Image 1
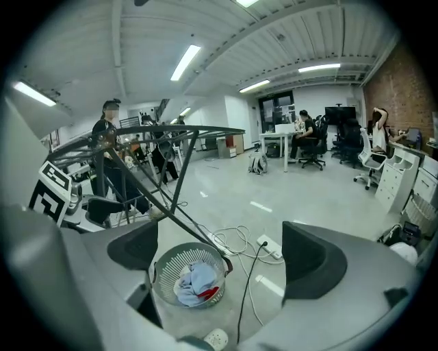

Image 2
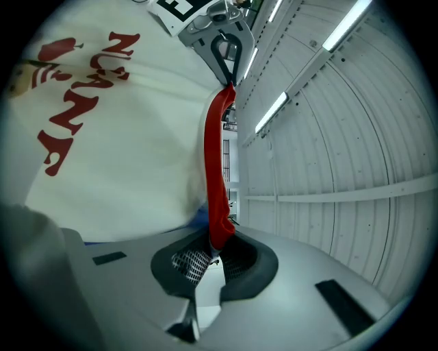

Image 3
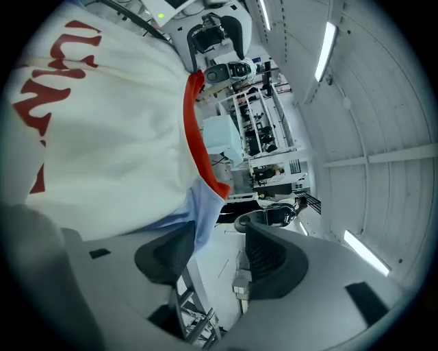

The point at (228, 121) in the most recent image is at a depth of 151 centimetres.
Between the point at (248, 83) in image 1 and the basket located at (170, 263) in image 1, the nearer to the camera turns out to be the basket located at (170, 263) in image 1.
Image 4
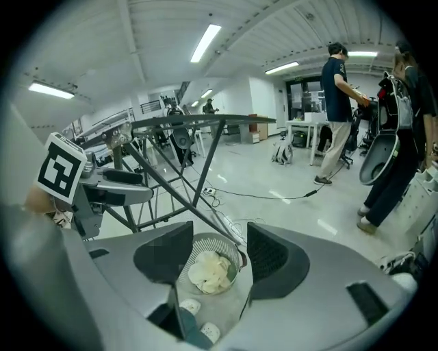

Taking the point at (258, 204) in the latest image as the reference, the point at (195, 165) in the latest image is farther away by 136 centimetres.
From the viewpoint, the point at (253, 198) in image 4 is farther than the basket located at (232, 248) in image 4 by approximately 66 centimetres.
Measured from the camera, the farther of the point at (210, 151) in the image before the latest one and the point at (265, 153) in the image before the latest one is the point at (265, 153) in the image before the latest one.
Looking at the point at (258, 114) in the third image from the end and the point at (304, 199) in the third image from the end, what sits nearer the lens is the point at (304, 199) in the third image from the end.
